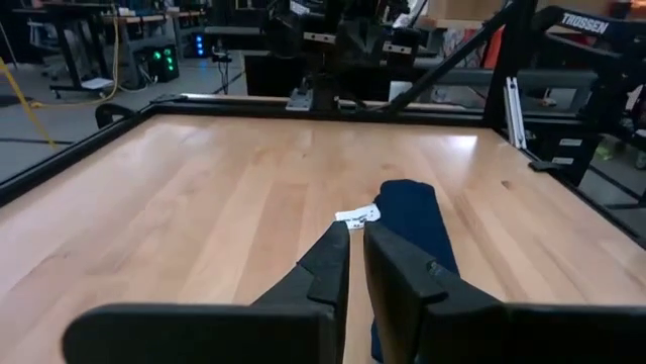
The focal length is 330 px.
When the surface at 351,118 and the surface at 97,247 are compared by distance to the camera, the closer is the surface at 97,247.
Of the two, the surface at 482,274 and the surface at 75,304, the farther is the surface at 482,274.
From the surface at 351,118 to the surface at 617,268 it is 495 millimetres.
From where the picture was taken, the surface at 79,48 is about 3692 millimetres away.
As the crow flies, the surface at 79,48 to the surface at 75,304 is 4627 millimetres.
The camera depth at the surface at 262,181 is 452 millimetres.
By my estimate, the surface at 617,268 is 318 millimetres from the camera.
The actual distance between the surface at 482,274 and the surface at 97,247 is close to 376 millimetres.
